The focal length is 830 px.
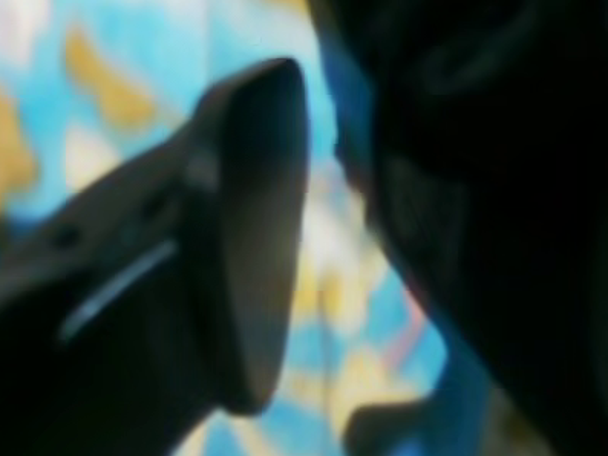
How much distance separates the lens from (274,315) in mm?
100

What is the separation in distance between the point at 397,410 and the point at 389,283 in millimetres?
19

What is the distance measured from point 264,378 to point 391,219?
2.6 centimetres

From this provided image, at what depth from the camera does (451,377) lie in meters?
0.123

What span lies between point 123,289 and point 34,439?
1.4cm

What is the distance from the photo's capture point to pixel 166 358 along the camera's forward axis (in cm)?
8.9

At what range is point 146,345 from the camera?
0.281ft

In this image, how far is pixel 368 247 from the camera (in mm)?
115

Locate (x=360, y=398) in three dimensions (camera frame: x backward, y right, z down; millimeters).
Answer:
(-120, 9, 24)

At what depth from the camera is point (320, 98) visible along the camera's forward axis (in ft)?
0.362

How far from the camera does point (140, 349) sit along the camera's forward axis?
0.085 m

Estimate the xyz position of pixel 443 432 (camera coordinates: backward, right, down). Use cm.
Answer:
(-12.4, 2.1, 3.0)

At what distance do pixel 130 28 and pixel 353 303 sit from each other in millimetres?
46

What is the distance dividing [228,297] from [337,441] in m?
0.040

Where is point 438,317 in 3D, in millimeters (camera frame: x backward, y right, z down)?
(-121, 20, 13)

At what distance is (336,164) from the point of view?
0.366 feet

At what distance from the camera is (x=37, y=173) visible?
0.107m

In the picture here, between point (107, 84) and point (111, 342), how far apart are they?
0.040 meters
